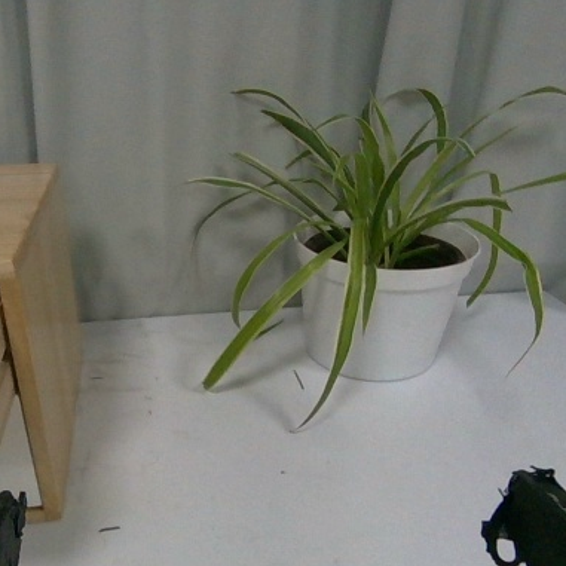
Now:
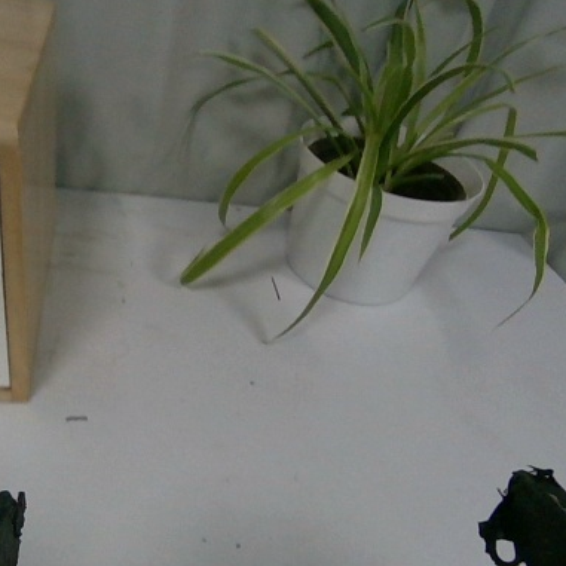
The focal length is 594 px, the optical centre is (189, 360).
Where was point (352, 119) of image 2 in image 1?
[343, 213]
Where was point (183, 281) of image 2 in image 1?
[206, 386]
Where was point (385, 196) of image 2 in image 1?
[379, 272]
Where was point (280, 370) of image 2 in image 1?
[310, 456]
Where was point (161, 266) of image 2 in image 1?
[185, 376]
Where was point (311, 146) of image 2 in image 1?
[306, 242]
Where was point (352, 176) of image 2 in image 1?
[346, 259]
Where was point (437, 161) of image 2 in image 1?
[427, 232]
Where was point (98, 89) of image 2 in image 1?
[107, 229]
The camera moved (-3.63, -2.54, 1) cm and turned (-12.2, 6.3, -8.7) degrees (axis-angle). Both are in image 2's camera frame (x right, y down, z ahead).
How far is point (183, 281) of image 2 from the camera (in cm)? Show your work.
Same point in image 1: (206, 386)
Lens distortion: small
Corrected for the turn = (206, 386) rotated by (12.2, -6.3, 8.7) degrees = (146, 256)
Shift in x = 146 − 183 = -37 px
Pixels from centre = 146 − 189 = -43 px
Depth = (focal length × move right − pixels from centre × move ahead) / shift = (594 × (-3.63) − (-43) × 1) / (-37) = (-2156.22 − (-43)) / (-37) = -2113.22 / (-37) = 57.1 cm
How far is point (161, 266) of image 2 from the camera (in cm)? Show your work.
Same point in image 1: (185, 376)
Lens distortion: small
Corrected for the turn = (185, 376) rotated by (12.2, -6.3, 8.7) degrees = (126, 242)
Shift in x = 126 − 161 = -35 px
Pixels from centre = 126 − 189 = -63 px
Depth = (focal length × move right − pixels from centre × move ahead) / shift = (594 × (-3.63) − (-63) × 1) / (-35) = (-2156.22 − (-63)) / (-35) = -2093.22 / (-35) = 59.8 cm
